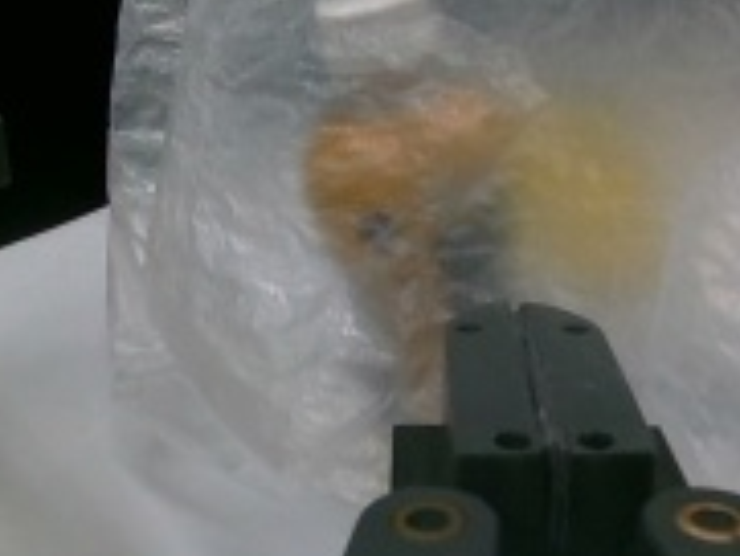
- How do the surface at (390, 521) and the surface at (280, 132) compare, which is closer to the camera?
= surface at (390, 521)
- depth of the surface at (390, 51)
Answer in inches. Number only.
= 8.7
- Relative to the camera, is the surface at (468, 394) farther off than the surface at (357, 263)? Yes or no?
= no
- Camera-to-surface at (300, 124) range, in inches? Number only.
= 9.5
- what's the real distance the surface at (468, 394) to the surface at (357, 263)
Answer in inches. Number only.
= 5.6
- The surface at (132, 308) is how far from the camera, in inches? Number only.
= 13.5
